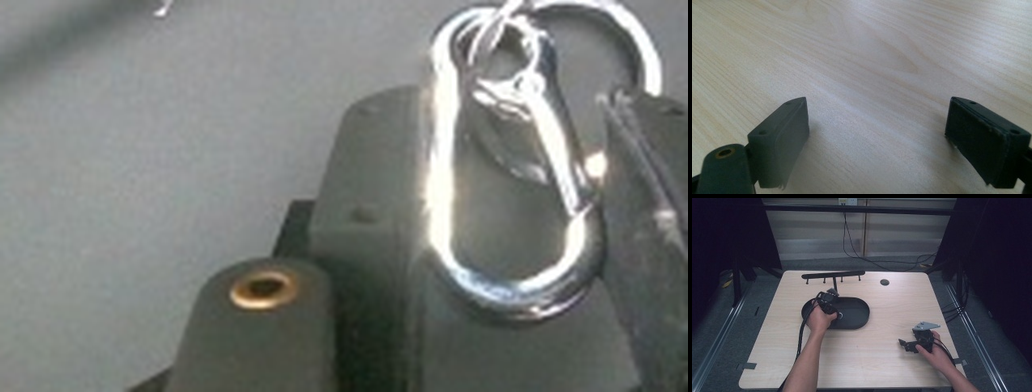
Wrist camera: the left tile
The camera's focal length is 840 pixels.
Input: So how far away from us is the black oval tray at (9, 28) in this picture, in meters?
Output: The depth is 0.129 m.
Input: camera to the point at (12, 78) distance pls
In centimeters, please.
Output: About 12.9 cm from the camera.
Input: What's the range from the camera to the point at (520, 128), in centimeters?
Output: It's about 10.6 cm away.
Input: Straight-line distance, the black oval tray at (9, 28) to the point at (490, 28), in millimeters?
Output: 72 mm or so.
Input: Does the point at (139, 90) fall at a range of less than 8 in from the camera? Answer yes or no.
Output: Yes
